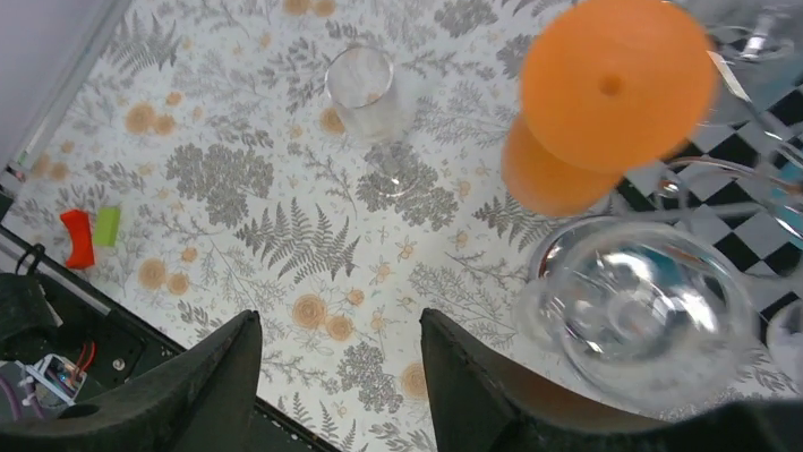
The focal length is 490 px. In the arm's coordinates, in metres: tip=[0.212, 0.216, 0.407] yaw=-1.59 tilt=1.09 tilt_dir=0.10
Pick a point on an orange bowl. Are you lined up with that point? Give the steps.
Orange bowl: at (618, 74)
Spot straight below the gripper: (426, 346)
Gap right in the image ≈ 0.106 m
Gap up in the image ≈ 0.106 m
Image right, in the arm's axes = (cos(yaw), sin(yaw)) = (cos(-1.59), sin(-1.59)) = (-0.019, -1.000)
Image up, in the arm's axes = (-sin(yaw), cos(yaw)) = (1.000, -0.019)
Move = gap right · image right + gap up · image up = 0.106 · (-0.019, -1.000) + 0.106 · (1.000, -0.019) = (0.104, -0.108) m
New position = tip + move = (0.212, 0.216) + (0.104, -0.108) = (0.316, 0.108) m
Distance to move = √(0.104² + (-0.108)²) = 0.150 m
Lined up (within 0.02 m)? 0.150 ≥ 0.02, so no
